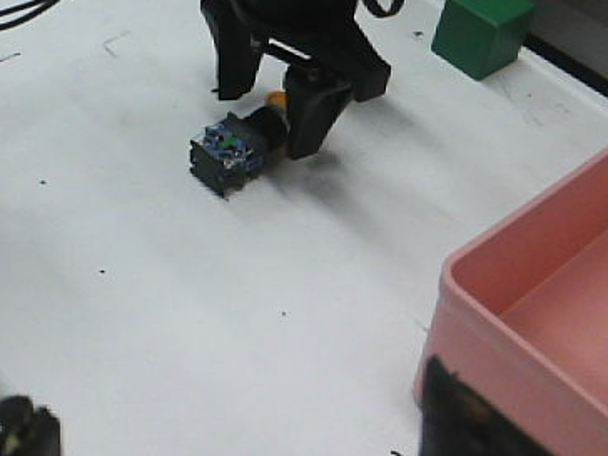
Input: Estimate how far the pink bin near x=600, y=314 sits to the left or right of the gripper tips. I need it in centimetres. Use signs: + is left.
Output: -21.5
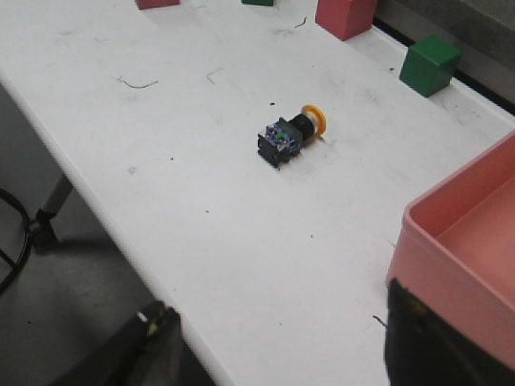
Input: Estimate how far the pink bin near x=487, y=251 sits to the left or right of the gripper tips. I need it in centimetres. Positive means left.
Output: -20.6
